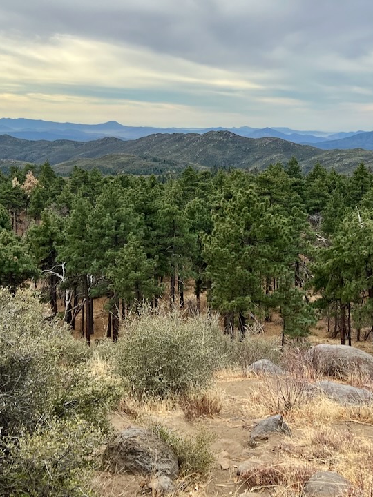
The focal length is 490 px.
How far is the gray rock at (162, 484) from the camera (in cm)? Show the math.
Edges: (147, 486), (176, 486)
Physical span ≈ 28.7 cm
Apparent span = 176 - 147 = 29 px
Distance = focal length · physical span / apparent span = 490 · 28.7 / 29 = 484.9 cm
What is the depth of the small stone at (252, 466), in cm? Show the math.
Edges: (236, 474), (263, 460)
Physical span ≈ 33.1 cm
Apparent span = √((263 - 236)² + (474 - 460)²) = 30 px
Distance = focal length · physical span / apparent span = 490 · 33.1 / 30 = 540.6 cm
